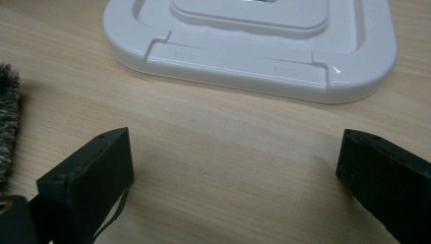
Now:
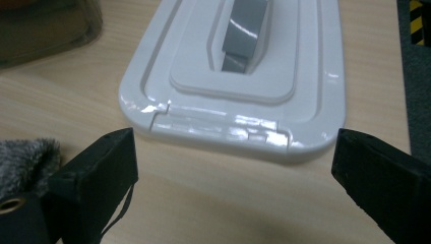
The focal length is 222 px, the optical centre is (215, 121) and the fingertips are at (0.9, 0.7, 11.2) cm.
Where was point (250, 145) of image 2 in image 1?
[277, 82]
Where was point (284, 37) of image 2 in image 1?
out of view
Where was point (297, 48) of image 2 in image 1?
out of view
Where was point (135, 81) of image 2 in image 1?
[126, 5]
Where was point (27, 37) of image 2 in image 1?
out of view
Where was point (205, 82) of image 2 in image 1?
[216, 9]
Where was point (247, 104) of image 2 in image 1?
[269, 37]
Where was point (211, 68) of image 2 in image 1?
out of view
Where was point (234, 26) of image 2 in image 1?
out of view
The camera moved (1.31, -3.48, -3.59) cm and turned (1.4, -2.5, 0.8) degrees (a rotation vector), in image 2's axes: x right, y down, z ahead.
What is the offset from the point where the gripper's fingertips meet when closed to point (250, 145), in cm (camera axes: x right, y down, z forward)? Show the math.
In image 1: (277, 82)
Lens distortion: small
Corrected for the turn = (277, 82) rotated by (-1.4, 2.5, -0.8) degrees = (287, 86)
Disparity in y = 86 - 145 = -59 px
Pixels from centre = 86 - 121 = -35 px
Depth = (focal length * move down - pixels from centre * move ahead) / disparity = (222 * (-3.48) - (-35) * (-3.59)) / (-59) = (-772.56 - 125.65) / (-59) = -898.21 / (-59) = 15.2 cm
Right of the camera = (x - centre x) * depth / focal length = (250 - 215) * 15.2 / 222 = 2.4 cm
Down from the camera = (y - centre y) * depth / focal length = (145 - 121) * 15.2 / 222 = 1.6 cm
From the fingertips = (right, down, depth) - fingertips = (2.4, 1.6, 15.2) - (0.9, 0.7, 11.2) = (1.5, 0.9, 4.0) cm
Would the fingertips close on that exact spot? no
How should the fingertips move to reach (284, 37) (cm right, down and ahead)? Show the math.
In image 1: out of view, so can't triangulate
Depth ~ 19.4 cm
Right of the camera ~ 6.1 cm
Down from the camera ~ -7.5 cm
From the fingertips = (right, down, depth) - fingertips = (6.1, -7.5, 19.4) - (0.9, 0.7, 11.2) = (5.2, -8.2, 8.2) cm
Would the fingertips close on that exact spot? no
